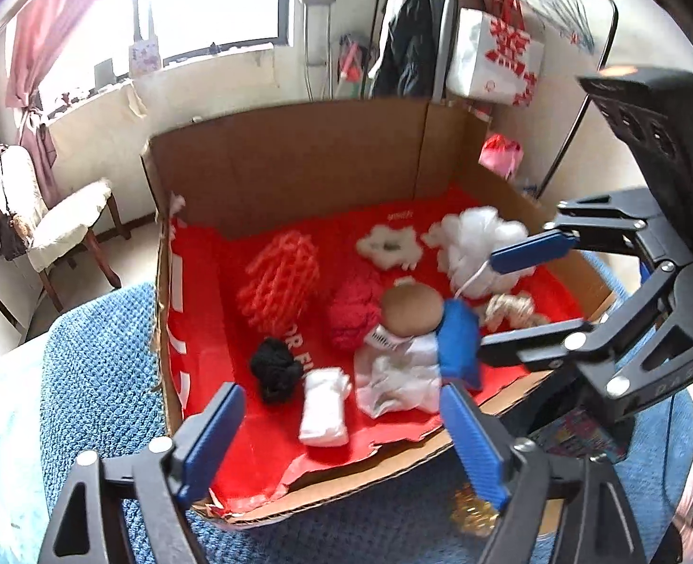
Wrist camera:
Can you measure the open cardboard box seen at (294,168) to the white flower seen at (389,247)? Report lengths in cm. Approx. 11.6 cm.
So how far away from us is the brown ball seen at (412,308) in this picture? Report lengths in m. Approx. 0.210 m.
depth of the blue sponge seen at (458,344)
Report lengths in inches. Approx. 7.5 in.
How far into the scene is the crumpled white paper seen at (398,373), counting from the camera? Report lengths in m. Approx. 0.178 m.
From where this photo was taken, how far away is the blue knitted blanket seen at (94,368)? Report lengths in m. Approx. 0.168 m.
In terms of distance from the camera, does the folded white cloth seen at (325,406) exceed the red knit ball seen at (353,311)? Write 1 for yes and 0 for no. 0
